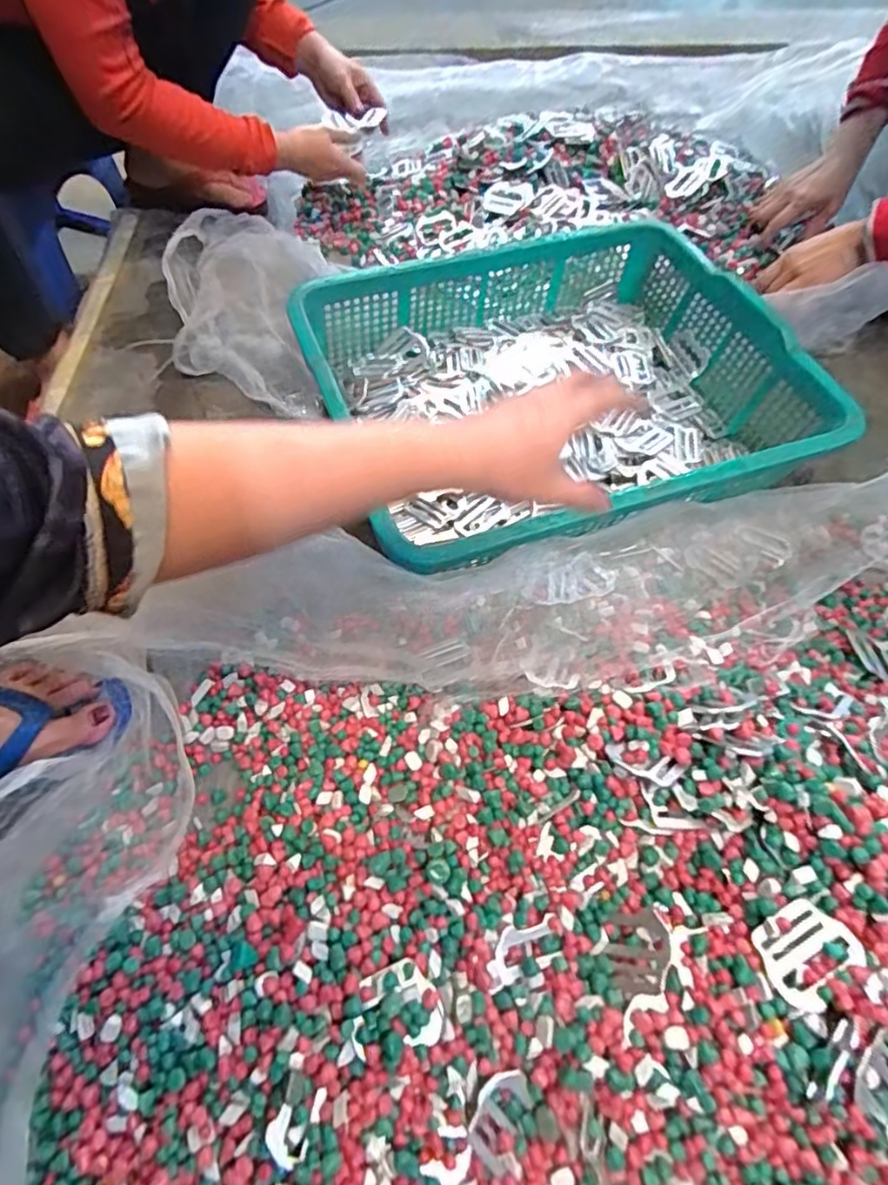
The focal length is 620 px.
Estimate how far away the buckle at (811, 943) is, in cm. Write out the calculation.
Edges: (751, 935), (826, 1009)
Real span ≈ 6.6 cm
Apparent span = √((826 - 751)² + (1009 - 935)²) = 105 px
Distance from the camera = focal length × real span / apparent span = 620 × 6.6 / 105 = 39.0 cm
